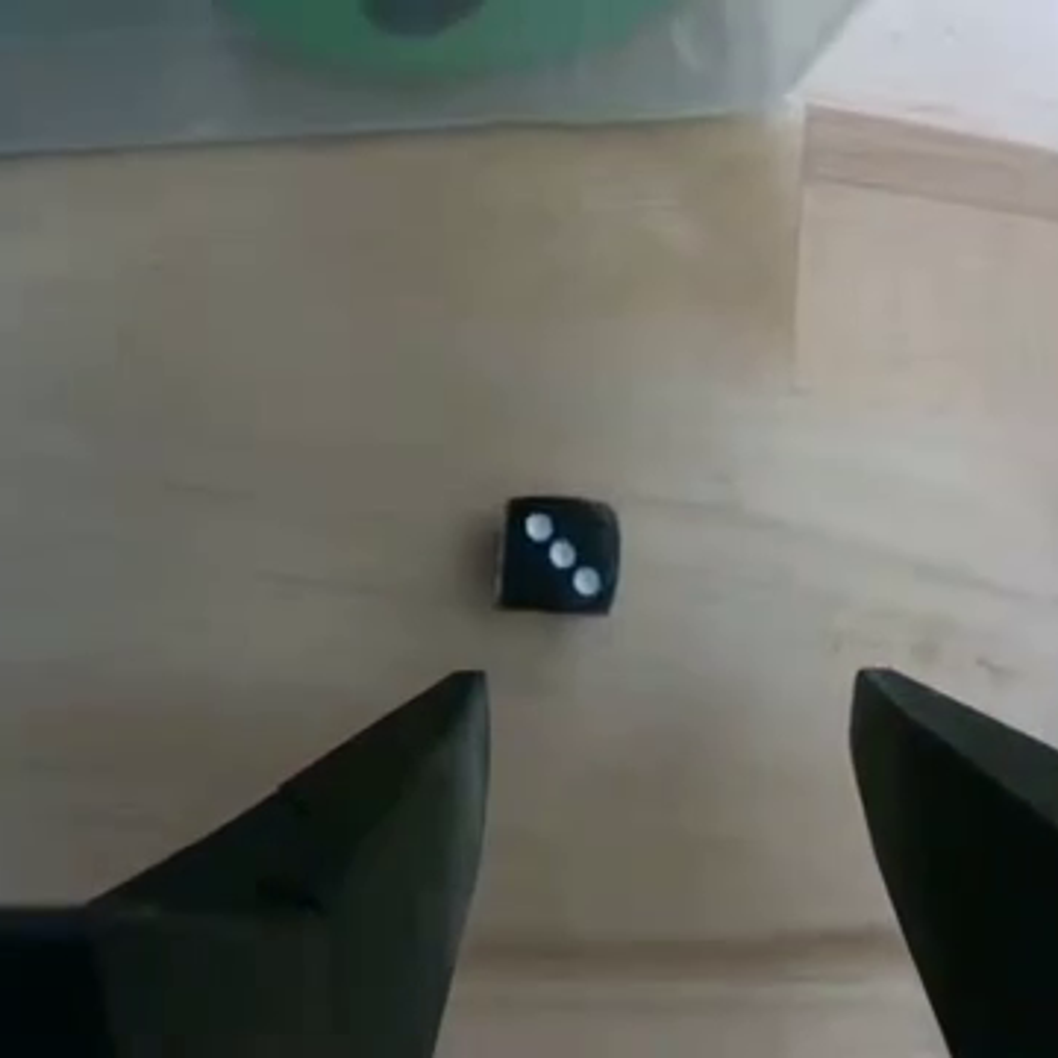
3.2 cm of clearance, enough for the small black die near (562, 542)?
yes
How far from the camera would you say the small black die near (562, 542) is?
114 mm
